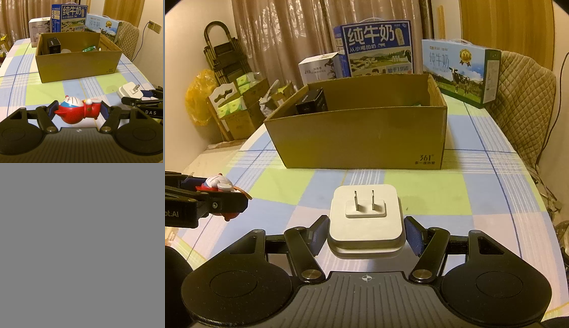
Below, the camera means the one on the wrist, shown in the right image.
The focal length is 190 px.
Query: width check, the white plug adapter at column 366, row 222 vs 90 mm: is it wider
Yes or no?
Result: no
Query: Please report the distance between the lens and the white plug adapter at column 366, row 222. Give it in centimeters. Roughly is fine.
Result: Maybe 13 cm.
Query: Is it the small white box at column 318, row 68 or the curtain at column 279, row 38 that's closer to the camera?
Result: That's the small white box.
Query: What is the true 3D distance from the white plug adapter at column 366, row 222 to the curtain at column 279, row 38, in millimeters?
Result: About 1934 mm, straight-line.
